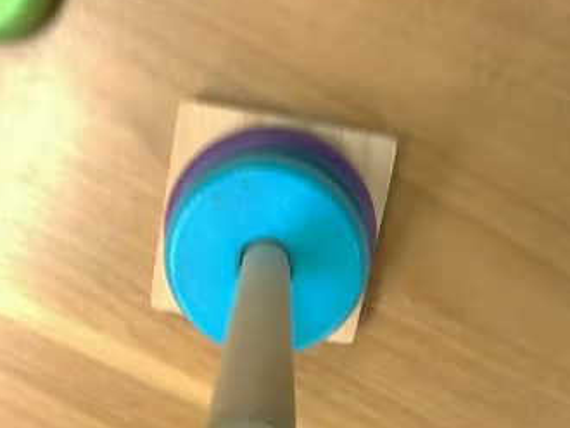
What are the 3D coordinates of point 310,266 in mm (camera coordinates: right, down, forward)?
(8, 16, 209)

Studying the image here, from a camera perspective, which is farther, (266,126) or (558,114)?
(558,114)

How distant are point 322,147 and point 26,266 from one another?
0.141m

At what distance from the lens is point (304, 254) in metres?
0.208

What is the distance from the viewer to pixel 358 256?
209mm

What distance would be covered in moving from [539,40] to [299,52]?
0.092m

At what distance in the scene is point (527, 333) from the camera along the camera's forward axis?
291 mm

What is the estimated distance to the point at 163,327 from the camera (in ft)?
0.950

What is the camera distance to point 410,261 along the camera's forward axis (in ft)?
0.932

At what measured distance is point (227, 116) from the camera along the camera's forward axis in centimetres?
25.3

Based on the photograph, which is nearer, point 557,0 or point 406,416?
point 557,0

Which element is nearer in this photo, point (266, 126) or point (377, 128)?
point (266, 126)

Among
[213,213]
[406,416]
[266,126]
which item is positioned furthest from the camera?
[406,416]

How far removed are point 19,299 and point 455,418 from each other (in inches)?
7.84

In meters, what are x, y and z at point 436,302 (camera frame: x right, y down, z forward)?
(0.064, 0.038, 0.288)

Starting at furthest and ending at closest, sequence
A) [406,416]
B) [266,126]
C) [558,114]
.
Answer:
[406,416], [558,114], [266,126]

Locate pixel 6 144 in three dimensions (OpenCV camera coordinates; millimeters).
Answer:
(-116, -29, 274)

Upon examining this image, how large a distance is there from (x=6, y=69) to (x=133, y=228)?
0.083 metres

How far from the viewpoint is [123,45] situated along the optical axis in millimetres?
266

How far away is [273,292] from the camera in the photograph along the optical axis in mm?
168

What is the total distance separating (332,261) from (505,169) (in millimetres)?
106

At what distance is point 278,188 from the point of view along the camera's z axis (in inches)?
7.93

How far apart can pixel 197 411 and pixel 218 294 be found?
0.355 ft
